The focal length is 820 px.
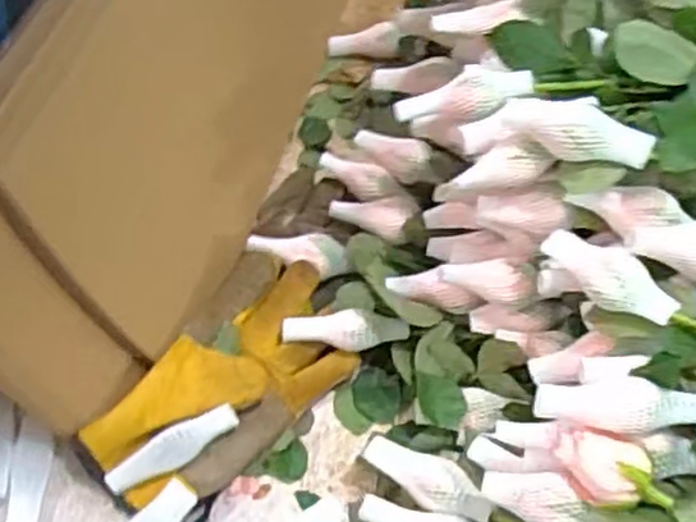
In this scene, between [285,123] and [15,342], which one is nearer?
[15,342]

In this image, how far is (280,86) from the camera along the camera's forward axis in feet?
2.469

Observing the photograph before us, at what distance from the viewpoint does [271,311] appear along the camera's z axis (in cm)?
58.0

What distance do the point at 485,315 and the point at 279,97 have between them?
12.12 inches

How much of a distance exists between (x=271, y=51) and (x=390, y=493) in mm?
409

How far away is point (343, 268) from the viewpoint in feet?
2.021

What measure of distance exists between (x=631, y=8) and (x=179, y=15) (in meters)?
0.321

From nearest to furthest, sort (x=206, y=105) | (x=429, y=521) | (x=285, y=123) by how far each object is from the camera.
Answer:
(x=429, y=521) < (x=206, y=105) < (x=285, y=123)

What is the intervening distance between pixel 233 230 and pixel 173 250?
0.265 feet

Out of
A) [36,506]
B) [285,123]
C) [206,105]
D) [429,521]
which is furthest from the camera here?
[285,123]

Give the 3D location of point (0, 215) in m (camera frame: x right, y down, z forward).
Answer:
(-0.196, -0.025, 0.456)

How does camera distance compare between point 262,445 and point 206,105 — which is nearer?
point 262,445

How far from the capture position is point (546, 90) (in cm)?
52.6

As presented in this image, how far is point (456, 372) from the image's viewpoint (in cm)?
57.9

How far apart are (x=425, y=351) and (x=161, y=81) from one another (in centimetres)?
27.3

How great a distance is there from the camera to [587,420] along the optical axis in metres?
0.444

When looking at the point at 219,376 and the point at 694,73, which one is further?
the point at 219,376

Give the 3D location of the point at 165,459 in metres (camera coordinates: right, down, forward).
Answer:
(-0.121, 0.132, 0.537)

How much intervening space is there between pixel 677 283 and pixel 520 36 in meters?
0.183

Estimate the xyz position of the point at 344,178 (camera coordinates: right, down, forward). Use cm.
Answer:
(-0.3, -6.6, 66.0)

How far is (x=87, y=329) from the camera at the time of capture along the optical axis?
52.6 cm

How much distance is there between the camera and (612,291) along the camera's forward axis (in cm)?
46.5

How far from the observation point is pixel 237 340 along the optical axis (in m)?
0.578
